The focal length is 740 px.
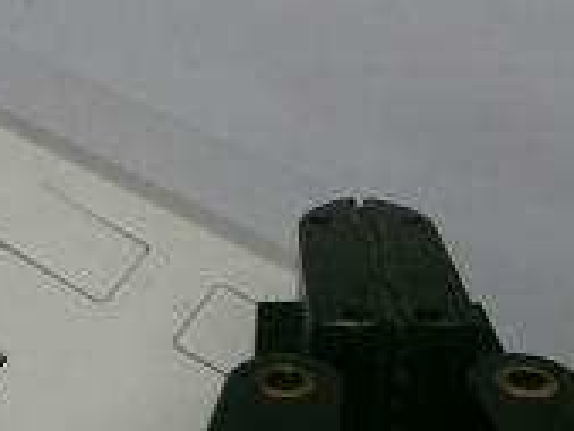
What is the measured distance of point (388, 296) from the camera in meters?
0.085

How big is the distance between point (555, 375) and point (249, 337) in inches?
2.30

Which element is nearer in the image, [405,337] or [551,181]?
[405,337]

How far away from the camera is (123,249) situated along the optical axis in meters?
0.133

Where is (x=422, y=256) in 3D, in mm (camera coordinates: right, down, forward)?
(17, 5, 94)

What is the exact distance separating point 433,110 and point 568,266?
5.2 centimetres

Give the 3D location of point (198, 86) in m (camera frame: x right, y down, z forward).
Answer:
(-0.023, -0.033, 0.192)

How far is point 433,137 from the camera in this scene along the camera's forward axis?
0.180 meters

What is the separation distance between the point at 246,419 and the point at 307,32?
0.502 ft

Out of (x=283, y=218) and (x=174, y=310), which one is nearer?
(x=174, y=310)

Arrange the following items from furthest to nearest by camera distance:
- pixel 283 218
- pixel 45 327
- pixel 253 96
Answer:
pixel 253 96, pixel 283 218, pixel 45 327

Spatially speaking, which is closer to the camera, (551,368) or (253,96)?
(551,368)

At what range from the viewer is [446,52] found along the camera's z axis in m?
0.198

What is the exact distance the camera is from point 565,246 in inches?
6.30

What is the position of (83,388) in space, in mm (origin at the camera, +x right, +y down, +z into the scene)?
(-32, 28, 117)

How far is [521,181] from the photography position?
0.561ft

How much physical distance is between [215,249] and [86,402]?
0.112ft

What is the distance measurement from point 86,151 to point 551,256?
0.111m

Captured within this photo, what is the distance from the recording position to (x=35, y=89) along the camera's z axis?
193 mm

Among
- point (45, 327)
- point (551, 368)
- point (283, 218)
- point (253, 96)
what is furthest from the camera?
point (253, 96)

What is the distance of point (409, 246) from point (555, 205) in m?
0.084

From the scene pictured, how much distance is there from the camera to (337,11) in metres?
0.208

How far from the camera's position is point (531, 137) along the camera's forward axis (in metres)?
0.179
